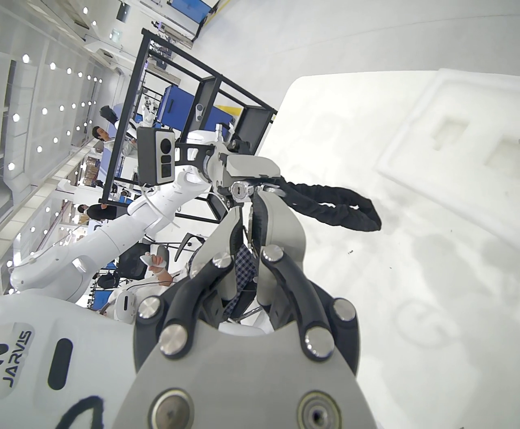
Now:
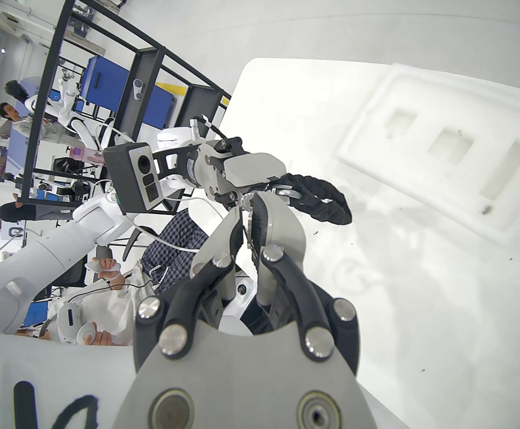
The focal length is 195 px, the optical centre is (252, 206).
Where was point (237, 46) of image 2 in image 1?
[291, 68]
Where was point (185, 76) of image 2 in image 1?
[240, 99]
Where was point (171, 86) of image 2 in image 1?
[231, 109]
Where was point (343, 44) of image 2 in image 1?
[401, 55]
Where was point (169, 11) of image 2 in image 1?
[233, 42]
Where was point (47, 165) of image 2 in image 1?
[129, 176]
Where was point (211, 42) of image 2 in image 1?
[268, 66]
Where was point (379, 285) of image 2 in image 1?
[419, 319]
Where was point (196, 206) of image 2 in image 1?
hidden
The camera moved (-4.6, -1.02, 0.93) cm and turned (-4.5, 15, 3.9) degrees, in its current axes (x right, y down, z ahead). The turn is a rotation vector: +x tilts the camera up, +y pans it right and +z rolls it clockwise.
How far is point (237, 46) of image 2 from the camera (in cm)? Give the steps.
In image 1: (291, 68)
Lens distortion: too large to triangulate
Depth by eye ≈ 161.1 cm
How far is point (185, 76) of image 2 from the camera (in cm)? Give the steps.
In image 1: (240, 99)
Lens distortion: small
With the camera's turn undone = (240, 99) rotated by (4.5, -15, -3.9) degrees = (176, 74)
Shift in x = 176 - 185 = -9 px, too small to triangulate
Depth by eye ≈ 204.3 cm
